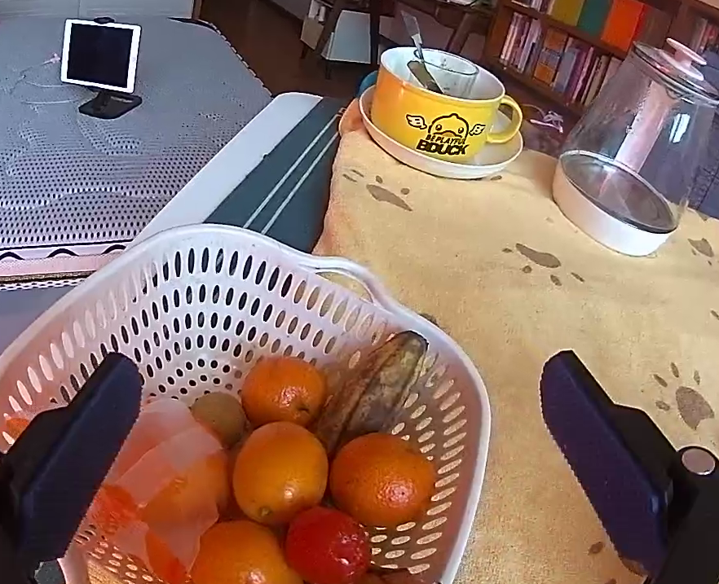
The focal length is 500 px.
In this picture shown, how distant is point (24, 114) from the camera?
1016 mm

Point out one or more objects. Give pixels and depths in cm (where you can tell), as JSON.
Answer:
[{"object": "browned banana", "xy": [379, 389], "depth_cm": 21.4}, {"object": "kiwi", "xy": [220, 415], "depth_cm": 21.1}, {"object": "red tomato", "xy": [328, 548], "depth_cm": 14.7}, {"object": "white plate", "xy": [468, 168], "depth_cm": 45.7}, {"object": "white perforated basket", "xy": [212, 287], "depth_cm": 24.0}, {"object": "glass kettle", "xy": [636, 149]}]

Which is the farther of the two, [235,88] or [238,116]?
[235,88]

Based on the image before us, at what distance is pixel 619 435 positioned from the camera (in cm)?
8.3

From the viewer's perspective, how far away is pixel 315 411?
0.731 ft

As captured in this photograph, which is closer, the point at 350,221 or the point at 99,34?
the point at 350,221

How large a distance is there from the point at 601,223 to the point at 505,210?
100mm

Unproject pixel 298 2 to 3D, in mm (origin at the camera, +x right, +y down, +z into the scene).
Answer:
(-502, -2433, 3713)

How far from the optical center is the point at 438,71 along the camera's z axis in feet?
1.632

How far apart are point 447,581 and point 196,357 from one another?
16.7 cm

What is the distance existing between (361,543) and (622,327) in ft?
1.000

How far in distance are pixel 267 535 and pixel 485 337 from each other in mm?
213

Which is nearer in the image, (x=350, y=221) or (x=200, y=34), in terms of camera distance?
(x=350, y=221)

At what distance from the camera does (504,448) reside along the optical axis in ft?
0.889

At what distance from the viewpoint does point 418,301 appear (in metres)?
0.342

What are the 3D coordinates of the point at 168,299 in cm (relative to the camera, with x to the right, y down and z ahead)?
(-9.0, 0.5, 22.6)

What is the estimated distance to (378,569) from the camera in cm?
15.6

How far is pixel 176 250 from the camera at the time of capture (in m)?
0.219
